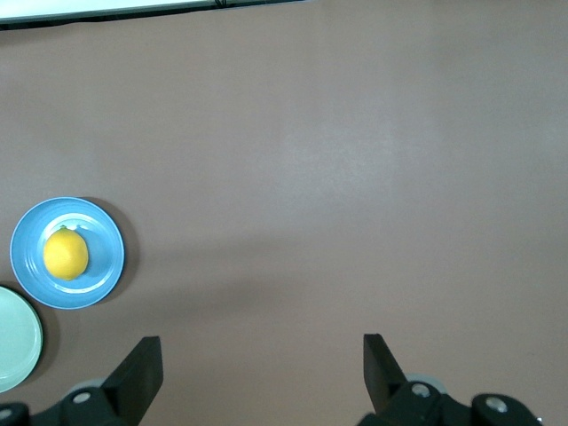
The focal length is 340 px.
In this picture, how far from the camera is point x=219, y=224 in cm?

around 61.7 cm

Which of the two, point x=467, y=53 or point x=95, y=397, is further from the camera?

point x=467, y=53

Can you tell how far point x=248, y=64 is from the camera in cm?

around 60.3 cm

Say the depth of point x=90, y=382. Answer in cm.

around 63.0 cm

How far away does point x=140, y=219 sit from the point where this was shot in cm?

around 61.6 cm

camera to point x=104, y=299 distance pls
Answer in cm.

around 62.3 cm

